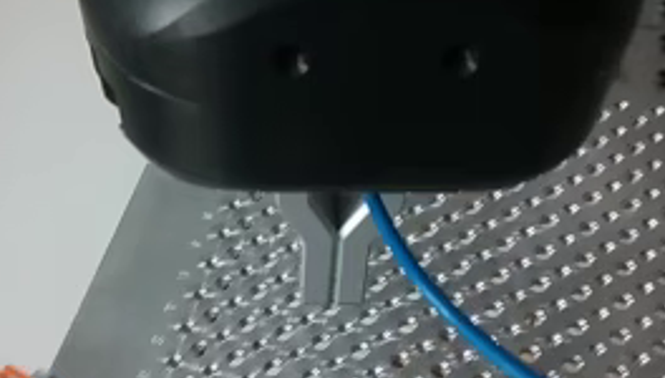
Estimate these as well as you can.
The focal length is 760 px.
I want to know how far the surface at (376, 278) is from the camera.
[1] 30.0 inches
[2] 8.5 inches
[3] 15.9 inches
[4] 56.6 inches
[3] 15.9 inches
Which of these is closer to the viewer: the surface at (28, 127) or the surface at (585, 349)?
[1] the surface at (28, 127)
[2] the surface at (585, 349)
[2] the surface at (585, 349)
Tell me how far into the scene the surface at (298, 369) sits, measured from the camera.
[1] 2.1 inches
[2] 4.0 inches
[3] 7.7 inches
[4] 14.8 inches
[4] 14.8 inches
please estimate depth for the surface at (570, 364)
[1] 9.4 inches
[2] 14.9 inches
[3] 3.7 inches
[4] 5.9 inches
[2] 14.9 inches
What's the distance between the surface at (570, 364) and the surface at (28, 127)?
[1] 13.8 inches
[2] 8.9 inches
[3] 5.7 inches
[1] 13.8 inches
Q: distance between the surface at (54, 97) and the surface at (298, 369)?
[1] 2.9 inches
[2] 5.4 inches
[3] 10.0 inches
[3] 10.0 inches
depth check: the surface at (54, 97) vs the surface at (230, 255), which is farther
[1] the surface at (230, 255)
[2] the surface at (54, 97)
[2] the surface at (54, 97)
